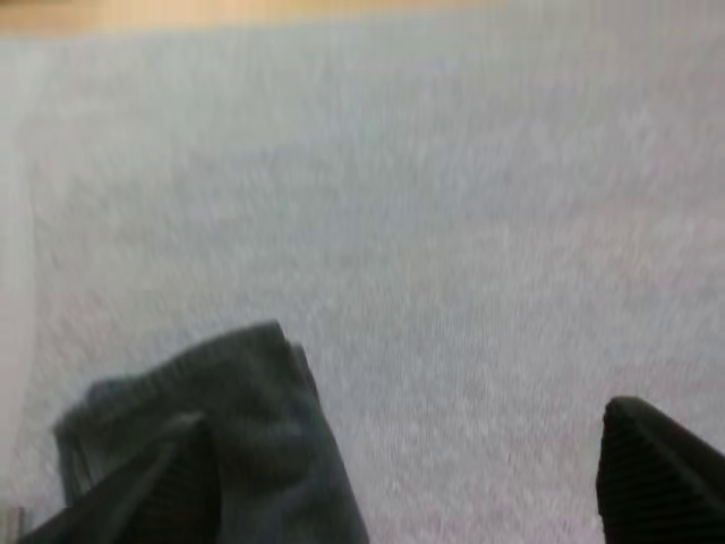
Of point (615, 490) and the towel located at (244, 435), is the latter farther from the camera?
Yep.
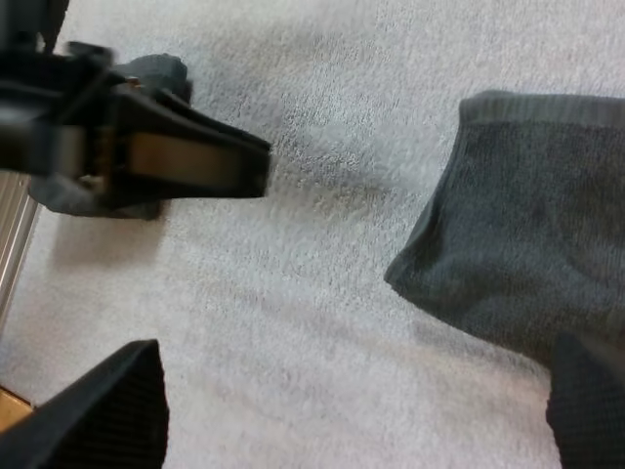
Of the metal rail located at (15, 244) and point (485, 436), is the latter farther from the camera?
Nope.
